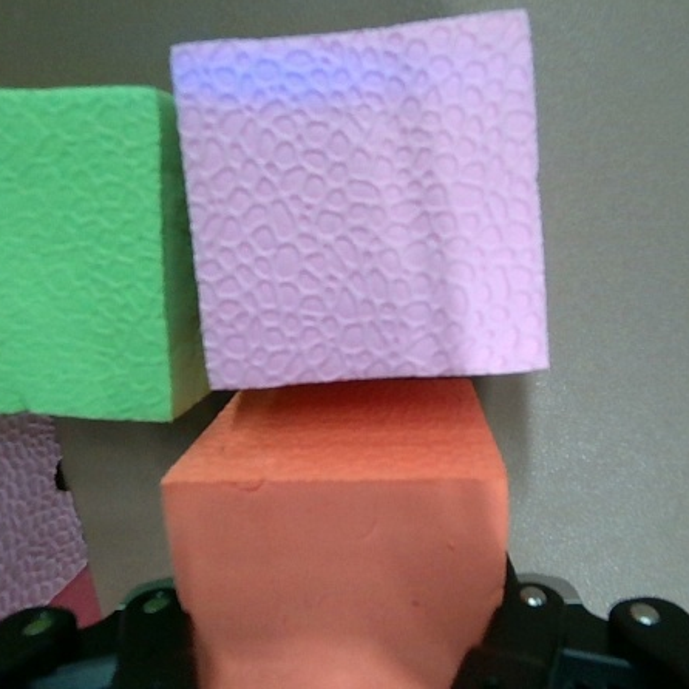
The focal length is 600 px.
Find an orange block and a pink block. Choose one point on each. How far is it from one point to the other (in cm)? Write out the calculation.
Orange block: pixel (337, 512), depth ≈ 10.1 cm
Pink block: pixel (360, 164), depth ≈ 10.1 cm
Offset in the image plane ≈ 5.9 cm
Depth offset = 10.1 - 10.1 = 0.0 cm
Total distance = sqrt(offset in the image plane^2 + depth offset^2) = sqrt(5.9^2 + 0.0^2) = 5.9 cm
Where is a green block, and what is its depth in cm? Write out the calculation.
Location: (51, 298)
Opposite edges: (54, 90), (54, 413)
Apparent span = 413 - 90 = 323 px
Real span ≈ 5.9 cm
Depth = focal length * real span / apparent span = 600 * 5.9 / 323 = 11.0 cm
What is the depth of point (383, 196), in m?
0.102
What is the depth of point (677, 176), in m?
0.160
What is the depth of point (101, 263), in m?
0.108
